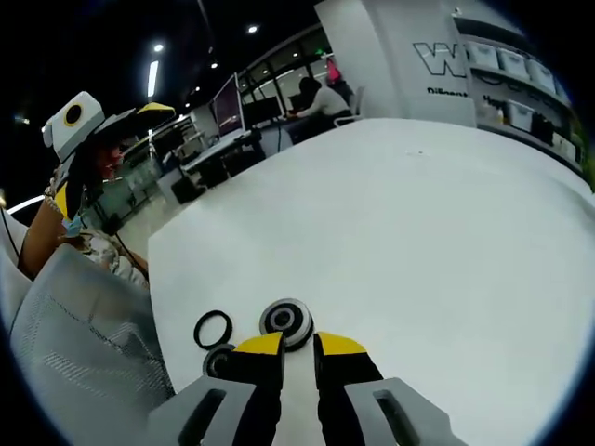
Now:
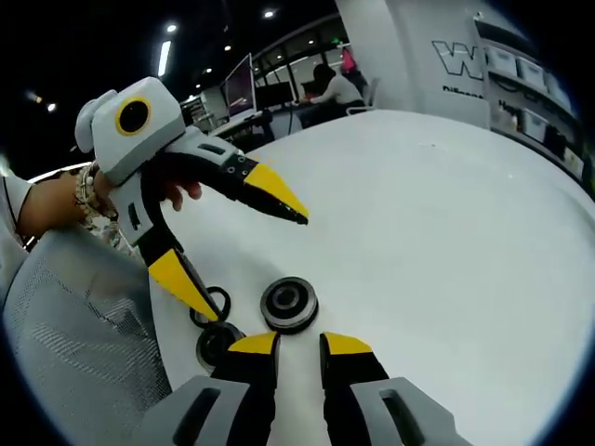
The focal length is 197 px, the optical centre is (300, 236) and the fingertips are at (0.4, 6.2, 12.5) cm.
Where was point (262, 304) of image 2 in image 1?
[261, 325]
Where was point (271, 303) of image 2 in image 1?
[268, 324]
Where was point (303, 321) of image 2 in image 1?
[300, 339]
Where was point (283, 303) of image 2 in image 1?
[280, 324]
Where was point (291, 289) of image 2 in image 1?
[287, 310]
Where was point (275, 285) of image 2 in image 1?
[272, 307]
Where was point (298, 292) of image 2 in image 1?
[294, 313]
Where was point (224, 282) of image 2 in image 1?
[224, 306]
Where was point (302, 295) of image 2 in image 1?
[297, 315]
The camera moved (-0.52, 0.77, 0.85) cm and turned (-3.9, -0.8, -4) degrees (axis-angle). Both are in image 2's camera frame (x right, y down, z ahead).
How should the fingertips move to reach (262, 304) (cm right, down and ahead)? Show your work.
Same point in image 1: (261, 325)
Lens distortion: small
With the camera's turn undone = (261, 325) rotated by (3.9, 0.8, 4) degrees = (259, 306)
Parallax in x = 259 - 262 = -3 px, too small to triangulate
Depth by eye ≈ 13.6 cm
Right of the camera ≈ -2.7 cm
Down from the camera ≈ 4.9 cm
Offset = (right, down, depth) - fingertips = (-2.7, 4.9, 13.6) - (0.4, 6.2, 12.5) = (-3.1, -1.3, 1.1) cm
Between the fingers? maybe
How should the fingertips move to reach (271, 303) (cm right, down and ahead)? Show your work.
Same point in image 1: (268, 324)
Lens distortion: small
With the camera's turn undone = (268, 324) rotated by (3.9, 0.8, 4) degrees = (266, 306)
Parallax in x = 266 - 271 = -5 px, too small to triangulate
Depth by eye ≈ 13.5 cm
Right of the camera ≈ -2.1 cm
Down from the camera ≈ 4.8 cm
Offset = (right, down, depth) - fingertips = (-2.1, 4.8, 13.5) - (0.4, 6.2, 12.5) = (-2.5, -1.4, 1.0) cm
Between the fingers? maybe
